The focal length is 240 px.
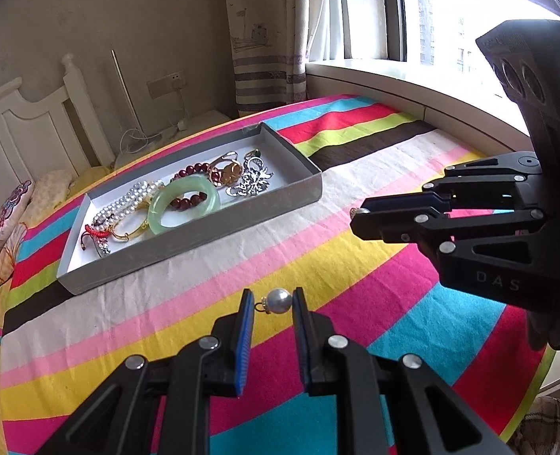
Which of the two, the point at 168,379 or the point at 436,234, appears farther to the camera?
the point at 436,234

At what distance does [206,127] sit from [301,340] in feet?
3.133

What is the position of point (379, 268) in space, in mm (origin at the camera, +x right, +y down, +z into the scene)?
(80, 32, 182)

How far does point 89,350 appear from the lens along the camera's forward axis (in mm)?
147

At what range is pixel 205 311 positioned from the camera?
0.172m

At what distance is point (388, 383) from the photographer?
0.213 ft

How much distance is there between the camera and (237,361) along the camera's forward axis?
7.3 cm

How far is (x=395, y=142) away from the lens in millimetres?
328

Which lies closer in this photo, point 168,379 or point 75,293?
point 168,379

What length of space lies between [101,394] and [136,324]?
141 mm

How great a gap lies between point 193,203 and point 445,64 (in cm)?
102.0

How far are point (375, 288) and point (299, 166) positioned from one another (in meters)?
0.156

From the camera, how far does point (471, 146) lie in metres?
0.318

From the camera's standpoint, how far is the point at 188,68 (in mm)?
893

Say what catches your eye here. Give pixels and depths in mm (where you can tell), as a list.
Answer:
- striped cover (194, 293): 185 mm
- red cord (98, 229)
- green bangle (157, 220)
- silver brooch (252, 182): 266 mm
- flat grey box (234, 229): 225 mm
- gold bangle (131, 231)

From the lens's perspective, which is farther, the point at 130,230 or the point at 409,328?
the point at 130,230

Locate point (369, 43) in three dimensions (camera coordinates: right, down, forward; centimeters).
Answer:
(34.1, -69.2, 67.9)

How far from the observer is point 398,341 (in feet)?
0.455
